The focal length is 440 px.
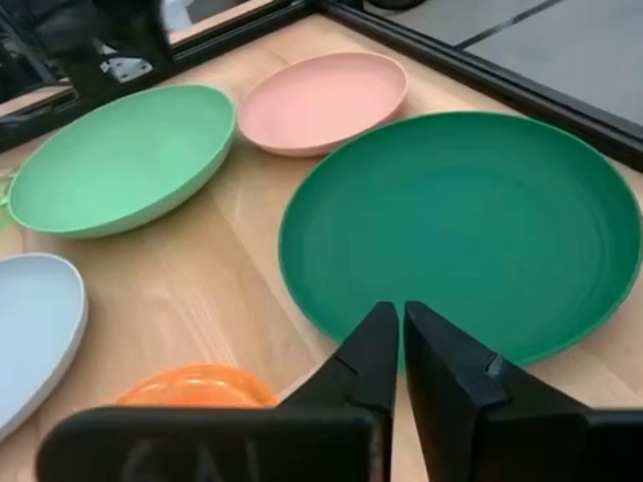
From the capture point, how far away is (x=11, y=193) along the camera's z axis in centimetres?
44.4

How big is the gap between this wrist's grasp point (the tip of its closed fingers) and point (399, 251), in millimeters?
219

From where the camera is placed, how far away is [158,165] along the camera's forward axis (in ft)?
1.617

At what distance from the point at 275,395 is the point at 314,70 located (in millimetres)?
417

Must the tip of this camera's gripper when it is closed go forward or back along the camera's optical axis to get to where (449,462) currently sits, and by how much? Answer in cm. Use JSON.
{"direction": "back", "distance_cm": 4.0}

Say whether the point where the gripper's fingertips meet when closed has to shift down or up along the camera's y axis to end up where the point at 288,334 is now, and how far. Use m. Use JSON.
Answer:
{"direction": "down", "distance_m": 0.048}

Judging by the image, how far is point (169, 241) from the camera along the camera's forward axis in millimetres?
406

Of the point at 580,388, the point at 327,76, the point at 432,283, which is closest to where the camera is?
the point at 580,388

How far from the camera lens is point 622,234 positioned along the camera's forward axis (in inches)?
10.33

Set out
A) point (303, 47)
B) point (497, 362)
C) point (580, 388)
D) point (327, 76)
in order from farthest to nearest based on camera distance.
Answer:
point (303, 47) > point (327, 76) > point (580, 388) > point (497, 362)

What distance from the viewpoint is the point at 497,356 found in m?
0.071

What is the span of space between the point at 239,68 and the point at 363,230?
0.393 meters

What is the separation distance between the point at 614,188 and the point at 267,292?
0.853ft

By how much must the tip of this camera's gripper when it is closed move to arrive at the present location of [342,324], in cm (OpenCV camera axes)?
(-0.5, 3.7, 17.5)

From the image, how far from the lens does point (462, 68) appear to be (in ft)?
1.517

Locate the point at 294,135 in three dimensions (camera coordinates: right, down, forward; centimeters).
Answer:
(-2.9, -11.5, 47.4)

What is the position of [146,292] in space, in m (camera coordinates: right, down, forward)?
(-0.145, 0.043, 0.369)

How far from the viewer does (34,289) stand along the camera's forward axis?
0.393 m

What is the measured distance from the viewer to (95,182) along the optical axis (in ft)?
1.615

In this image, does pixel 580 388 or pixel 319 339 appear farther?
pixel 319 339

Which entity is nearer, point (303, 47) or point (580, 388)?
point (580, 388)

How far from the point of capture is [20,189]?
0.456 metres

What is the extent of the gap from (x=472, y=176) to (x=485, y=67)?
17.2 centimetres

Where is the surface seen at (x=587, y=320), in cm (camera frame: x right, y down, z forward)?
(15.5, 4.6, 23.7)

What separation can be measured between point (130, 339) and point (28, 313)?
107 mm

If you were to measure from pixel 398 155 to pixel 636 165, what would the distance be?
0.638 ft
